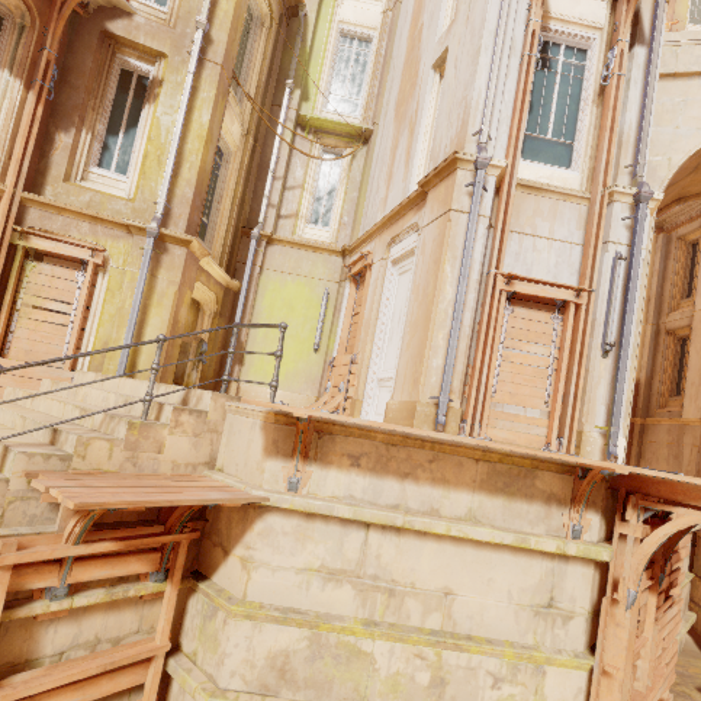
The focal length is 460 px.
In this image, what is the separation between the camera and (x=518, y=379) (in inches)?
300

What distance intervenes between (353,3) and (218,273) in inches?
383

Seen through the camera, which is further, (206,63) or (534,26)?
(206,63)

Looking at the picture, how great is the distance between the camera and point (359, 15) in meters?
14.8

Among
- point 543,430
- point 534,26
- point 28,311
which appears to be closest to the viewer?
point 543,430

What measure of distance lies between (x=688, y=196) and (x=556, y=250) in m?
5.71

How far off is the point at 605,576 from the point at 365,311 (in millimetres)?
7181

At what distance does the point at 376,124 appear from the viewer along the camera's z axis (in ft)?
45.3

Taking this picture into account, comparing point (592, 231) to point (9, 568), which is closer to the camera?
point (9, 568)

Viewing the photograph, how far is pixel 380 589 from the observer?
510 centimetres

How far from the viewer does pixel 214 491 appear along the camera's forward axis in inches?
193

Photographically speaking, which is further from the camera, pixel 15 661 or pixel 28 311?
pixel 28 311

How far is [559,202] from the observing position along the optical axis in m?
8.20

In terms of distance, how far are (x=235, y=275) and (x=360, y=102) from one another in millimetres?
6696

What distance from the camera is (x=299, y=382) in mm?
12659

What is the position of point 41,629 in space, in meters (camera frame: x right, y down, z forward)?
(-3.01, 2.74, 4.52)

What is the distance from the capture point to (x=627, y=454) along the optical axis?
17758mm

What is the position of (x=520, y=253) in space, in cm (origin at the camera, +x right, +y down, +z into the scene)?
(296, -166, 804)

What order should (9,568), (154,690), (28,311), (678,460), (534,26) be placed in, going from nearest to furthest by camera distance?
(9,568) → (154,690) → (534,26) → (28,311) → (678,460)

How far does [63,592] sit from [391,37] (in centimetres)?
1554

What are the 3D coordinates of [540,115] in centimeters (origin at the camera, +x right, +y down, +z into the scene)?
(360, -437, 889)

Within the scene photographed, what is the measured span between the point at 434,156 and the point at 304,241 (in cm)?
467

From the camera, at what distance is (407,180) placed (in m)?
10.8
